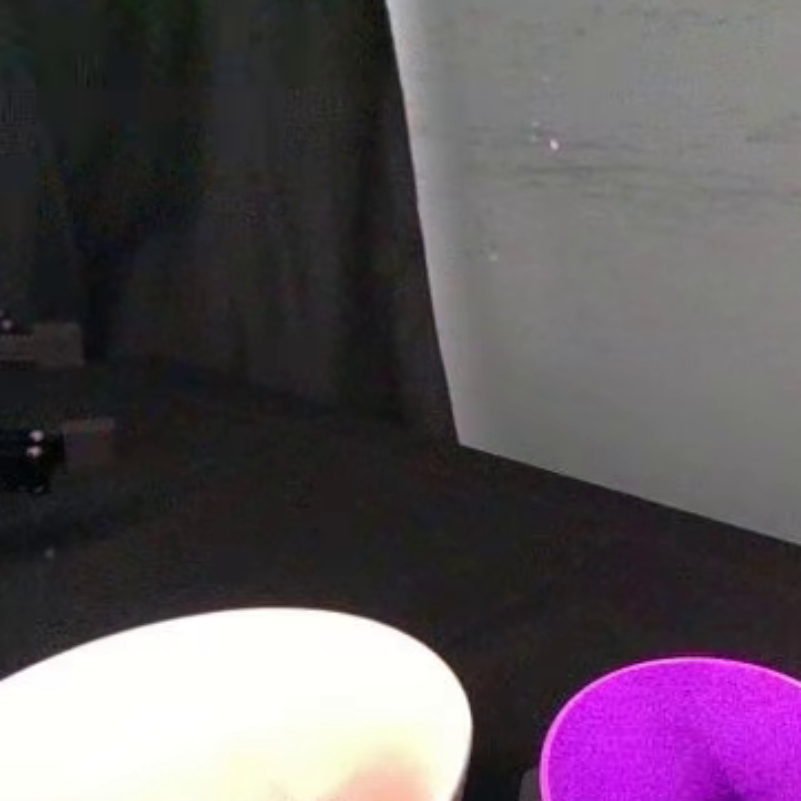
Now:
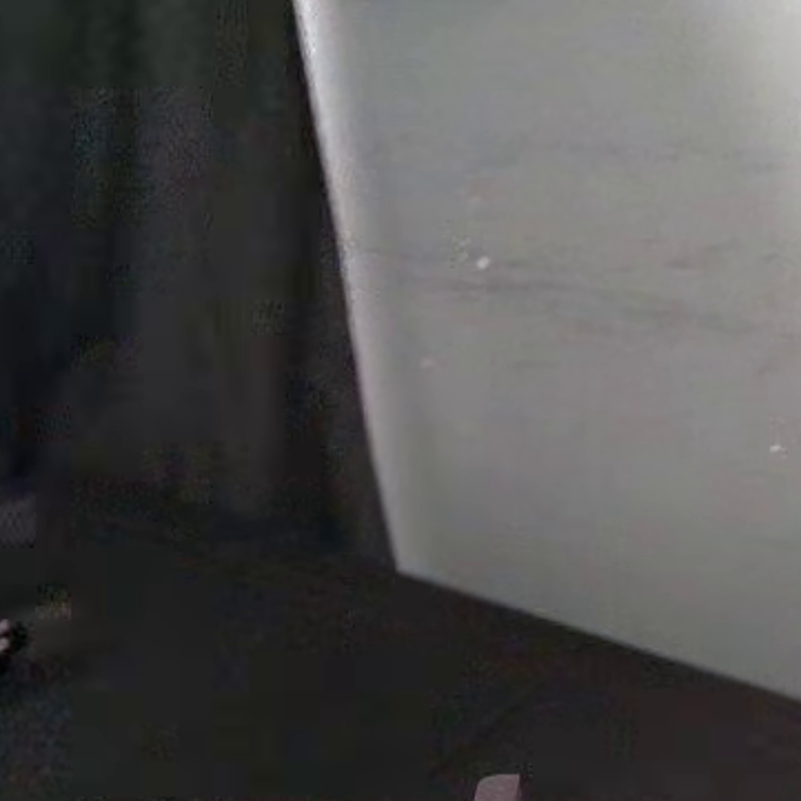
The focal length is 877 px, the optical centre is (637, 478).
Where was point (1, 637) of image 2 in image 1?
[37, 444]
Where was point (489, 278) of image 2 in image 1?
[558, 161]
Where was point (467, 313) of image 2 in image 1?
[536, 199]
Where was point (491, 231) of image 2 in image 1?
[562, 108]
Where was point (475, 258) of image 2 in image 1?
[545, 140]
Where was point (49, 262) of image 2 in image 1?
[118, 138]
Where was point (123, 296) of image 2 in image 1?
[190, 176]
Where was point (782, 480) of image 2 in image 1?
out of view
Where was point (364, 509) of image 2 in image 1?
[429, 401]
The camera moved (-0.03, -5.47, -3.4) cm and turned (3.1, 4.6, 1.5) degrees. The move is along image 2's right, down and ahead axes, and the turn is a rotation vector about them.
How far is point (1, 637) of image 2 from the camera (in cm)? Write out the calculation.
Same point in image 1: (37, 444)
Lens distortion: too large to triangulate
Depth by eye ≈ 34.5 cm
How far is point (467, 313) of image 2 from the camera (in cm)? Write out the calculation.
Same point in image 1: (536, 199)
Lens distortion: small
Without the rotation = (536, 199) rotated by (-3.1, -4.6, -1.5) degrees = (459, 251)
Disparity in y = 251 - 313 = -62 px
Pixels from centre = 251 - 478 = -227 px
Depth = (focal length · move down - pixels from centre · move ahead) / disparity = (877 · (-5.47) - (-227) · (-3.4)) / (-62) = (-4797.19 - 771.8) / (-62) = -5568.99 / (-62) = 89.8 cm
